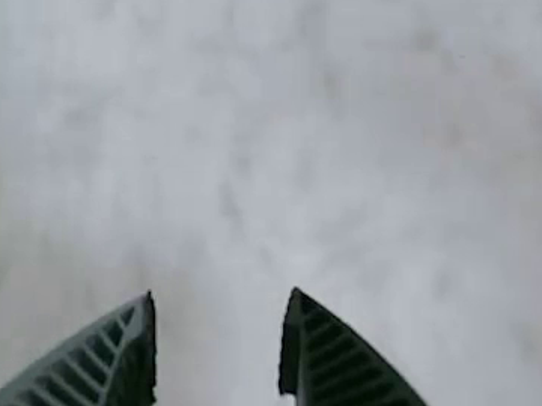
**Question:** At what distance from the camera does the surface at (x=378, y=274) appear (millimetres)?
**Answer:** 152 mm

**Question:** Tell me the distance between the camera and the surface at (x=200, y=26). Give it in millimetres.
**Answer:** 162 mm

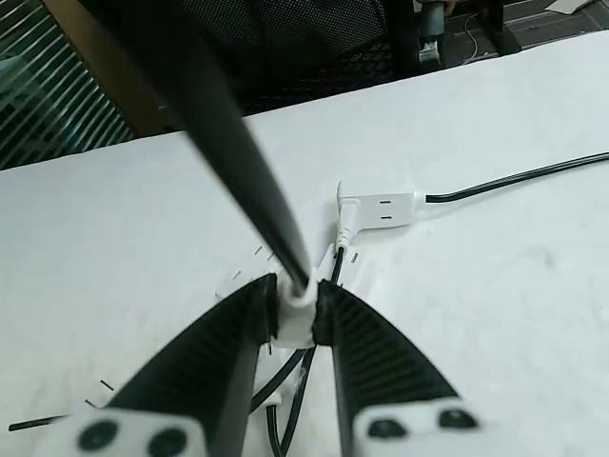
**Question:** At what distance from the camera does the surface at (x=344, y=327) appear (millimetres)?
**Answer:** 115 mm

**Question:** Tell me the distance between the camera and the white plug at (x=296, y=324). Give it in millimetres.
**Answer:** 131 mm

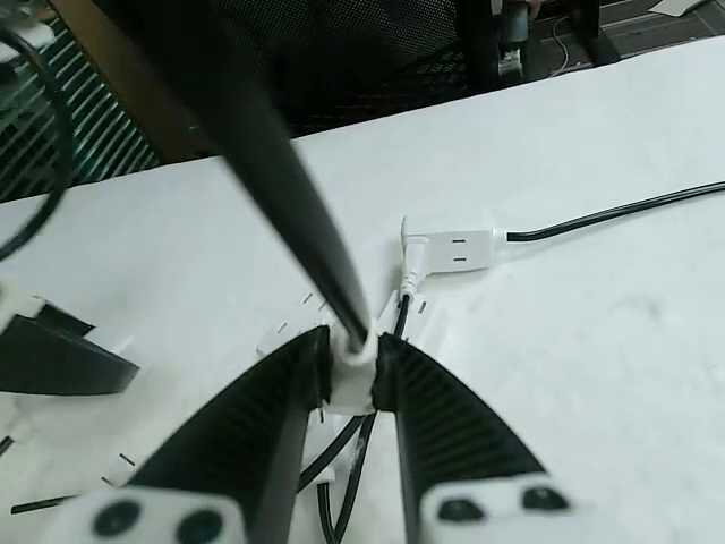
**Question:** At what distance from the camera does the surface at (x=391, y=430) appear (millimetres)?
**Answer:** 240 mm

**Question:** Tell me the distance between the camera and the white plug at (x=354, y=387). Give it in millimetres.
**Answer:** 128 mm

